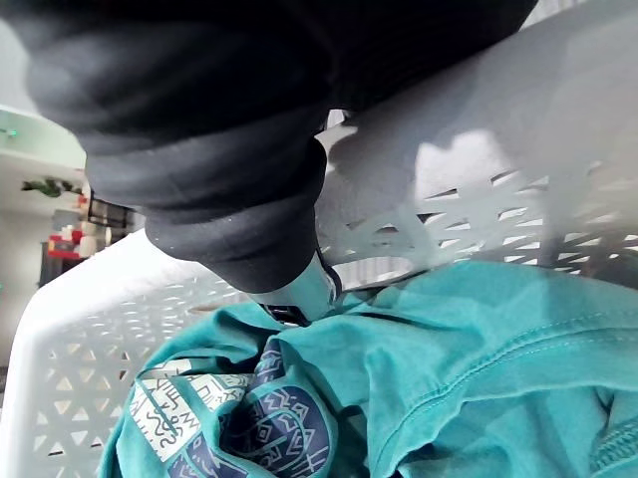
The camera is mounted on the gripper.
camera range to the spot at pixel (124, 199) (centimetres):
6.0
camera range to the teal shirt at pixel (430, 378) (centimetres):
11.5
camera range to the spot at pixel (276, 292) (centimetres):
8.8
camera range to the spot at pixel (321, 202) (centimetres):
8.6
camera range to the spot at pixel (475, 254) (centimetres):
11.6
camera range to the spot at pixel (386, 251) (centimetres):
10.8
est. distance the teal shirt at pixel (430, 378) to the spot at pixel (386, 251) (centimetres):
5.2
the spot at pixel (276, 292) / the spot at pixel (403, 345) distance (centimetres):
6.4
